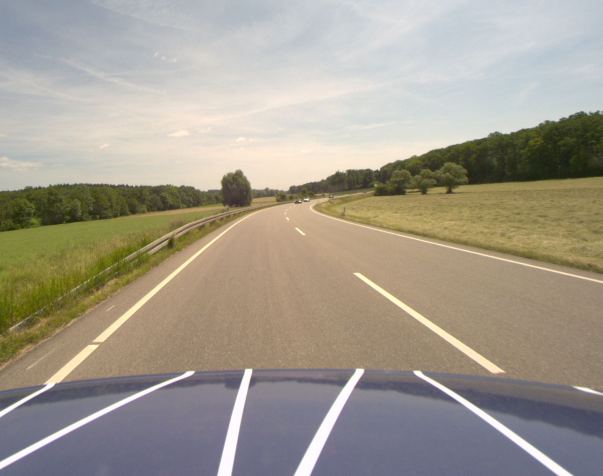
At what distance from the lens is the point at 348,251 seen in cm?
1096

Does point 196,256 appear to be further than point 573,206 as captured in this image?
No

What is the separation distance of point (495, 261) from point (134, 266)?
9072 millimetres

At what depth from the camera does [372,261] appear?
946cm

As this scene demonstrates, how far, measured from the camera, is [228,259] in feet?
30.8

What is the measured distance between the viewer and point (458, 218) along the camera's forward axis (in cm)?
3303

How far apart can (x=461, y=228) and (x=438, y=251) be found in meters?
15.6

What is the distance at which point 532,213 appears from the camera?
35736mm

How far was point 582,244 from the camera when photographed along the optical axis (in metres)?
16.9

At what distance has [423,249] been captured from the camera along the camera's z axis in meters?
11.5

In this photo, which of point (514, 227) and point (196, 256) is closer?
point (196, 256)

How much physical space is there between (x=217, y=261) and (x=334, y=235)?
24.9 ft

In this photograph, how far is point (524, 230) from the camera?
22.6 meters

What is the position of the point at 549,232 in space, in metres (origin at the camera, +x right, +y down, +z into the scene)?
(13.38, -0.43, 20.88)

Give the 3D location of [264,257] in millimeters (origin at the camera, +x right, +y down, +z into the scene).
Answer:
(-1191, 584, 9800)

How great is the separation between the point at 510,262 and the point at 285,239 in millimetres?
7805

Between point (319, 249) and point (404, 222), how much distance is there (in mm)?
21969

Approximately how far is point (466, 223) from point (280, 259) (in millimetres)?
22321

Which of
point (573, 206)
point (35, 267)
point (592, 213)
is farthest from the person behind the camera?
point (573, 206)

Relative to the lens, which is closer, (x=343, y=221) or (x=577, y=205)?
(x=343, y=221)

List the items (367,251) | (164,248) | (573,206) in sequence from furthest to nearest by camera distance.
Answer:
(573,206)
(367,251)
(164,248)

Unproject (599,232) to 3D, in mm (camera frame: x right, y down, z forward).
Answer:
(15181, -458, 20094)

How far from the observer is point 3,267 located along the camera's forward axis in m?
12.3
